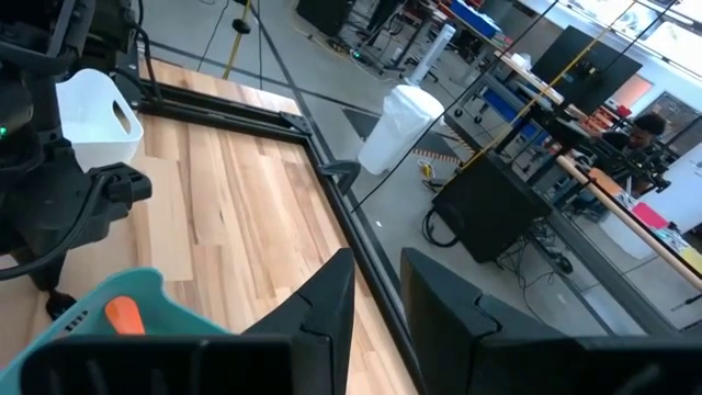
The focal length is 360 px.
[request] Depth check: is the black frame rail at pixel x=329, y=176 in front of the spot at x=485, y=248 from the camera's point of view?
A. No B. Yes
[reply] B
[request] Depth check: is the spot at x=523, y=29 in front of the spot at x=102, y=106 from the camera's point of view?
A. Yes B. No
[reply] B
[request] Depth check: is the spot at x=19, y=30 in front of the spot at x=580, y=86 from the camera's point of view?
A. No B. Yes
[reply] B
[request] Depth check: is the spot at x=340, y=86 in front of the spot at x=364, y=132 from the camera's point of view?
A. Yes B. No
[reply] B
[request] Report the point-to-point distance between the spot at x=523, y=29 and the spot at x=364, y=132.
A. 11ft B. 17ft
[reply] A
